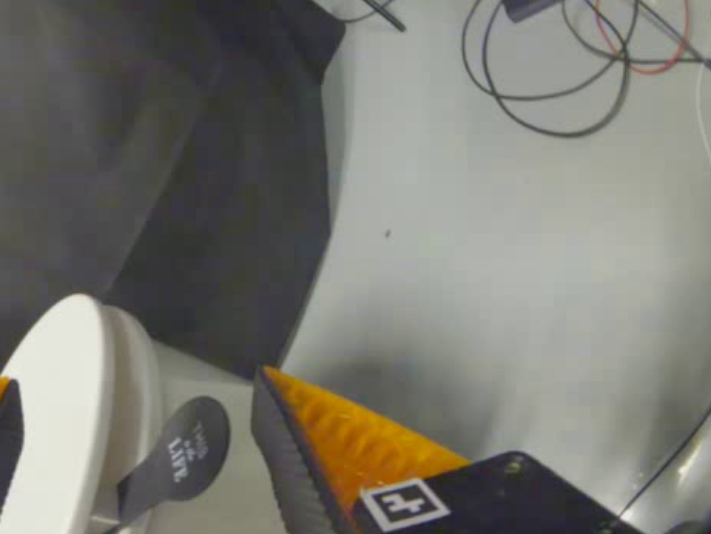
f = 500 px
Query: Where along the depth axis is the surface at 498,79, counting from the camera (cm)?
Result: 60.9 cm from the camera.
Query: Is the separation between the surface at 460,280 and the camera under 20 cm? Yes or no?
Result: no
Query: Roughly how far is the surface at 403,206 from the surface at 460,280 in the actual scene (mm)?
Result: They're about 173 mm apart.
